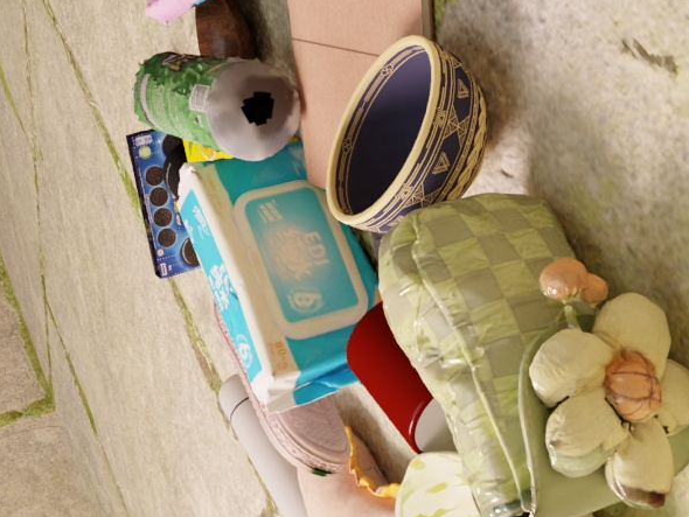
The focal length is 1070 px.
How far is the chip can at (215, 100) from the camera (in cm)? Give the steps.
Opposite edges: (132, 98), (299, 115)
Physical size across the line of sight ≈ 13.2 cm
Size in pixels = sqrt((299 - 132)^2 + (115 - 98)^2) = 168 px
Depth = focal length * physical size / size in pixels = 1070 * 13.2 / 168 = 84.1 cm
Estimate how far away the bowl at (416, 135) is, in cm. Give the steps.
Opposite edges: (400, 39), (398, 222)
Physical size across the line of sight ≈ 10.5 cm
Size in pixels = sqrt((400 - 398)^2 + (222 - 39)^2) = 183 px
Depth = focal length * physical size / size in pixels = 1070 * 10.5 / 183 = 61.4 cm
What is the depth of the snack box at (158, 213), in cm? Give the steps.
Opposite edges: (153, 130), (179, 274)
Physical size across the line of sight ≈ 14.8 cm
Size in pixels = sqrt((179 - 153)^2 + (274 - 130)^2) = 146 px
Depth = focal length * physical size / size in pixels = 1070 * 14.8 / 146 = 108.5 cm
